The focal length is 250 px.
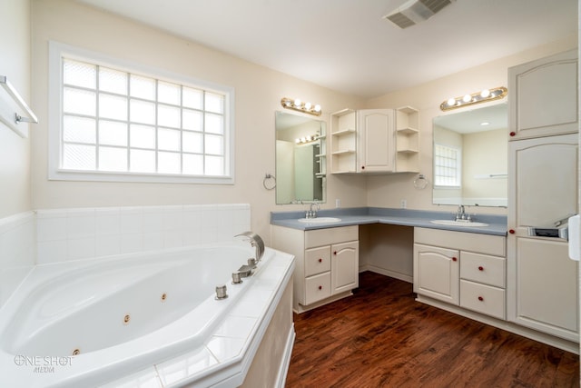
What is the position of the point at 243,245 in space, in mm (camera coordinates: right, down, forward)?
(-425, 470, 2260)

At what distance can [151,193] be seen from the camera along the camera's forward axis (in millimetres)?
2074

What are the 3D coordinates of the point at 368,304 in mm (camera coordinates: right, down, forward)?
(776, 1108, 2486)

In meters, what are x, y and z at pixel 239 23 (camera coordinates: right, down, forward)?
(-0.41, -1.38, 2.00)

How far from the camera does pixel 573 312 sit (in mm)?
1689

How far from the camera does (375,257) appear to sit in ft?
11.8

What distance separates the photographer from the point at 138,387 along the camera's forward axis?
0.65 m

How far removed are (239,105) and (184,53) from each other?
2.09 feet

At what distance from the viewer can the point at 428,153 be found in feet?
9.90

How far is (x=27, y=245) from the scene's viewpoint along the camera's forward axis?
1479mm

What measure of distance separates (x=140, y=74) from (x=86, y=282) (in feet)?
5.38

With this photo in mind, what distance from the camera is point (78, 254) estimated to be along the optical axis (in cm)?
177

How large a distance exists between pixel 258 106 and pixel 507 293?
2783mm

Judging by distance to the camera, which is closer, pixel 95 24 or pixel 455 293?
pixel 95 24

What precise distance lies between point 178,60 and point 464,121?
2962mm

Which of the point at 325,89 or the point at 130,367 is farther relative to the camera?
the point at 325,89

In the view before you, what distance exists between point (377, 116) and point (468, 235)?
1.61m

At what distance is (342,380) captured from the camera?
4.84 ft

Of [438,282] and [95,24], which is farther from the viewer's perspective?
[438,282]

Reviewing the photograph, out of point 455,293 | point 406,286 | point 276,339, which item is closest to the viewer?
point 276,339

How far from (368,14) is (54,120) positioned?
2.40 m

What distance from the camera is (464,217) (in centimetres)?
263

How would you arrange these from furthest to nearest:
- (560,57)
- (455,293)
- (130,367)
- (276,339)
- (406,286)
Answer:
(406,286)
(455,293)
(560,57)
(276,339)
(130,367)
